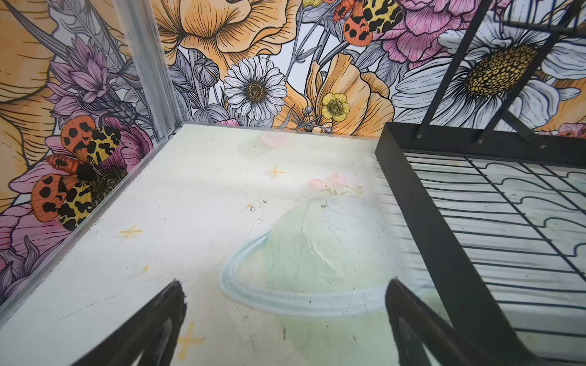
- the point at (506, 46) depth from viewpoint: 345 millimeters.
- the point at (360, 156) depth from viewpoint: 372 millimeters.
- the point at (490, 245) depth from viewpoint: 244 millimeters.
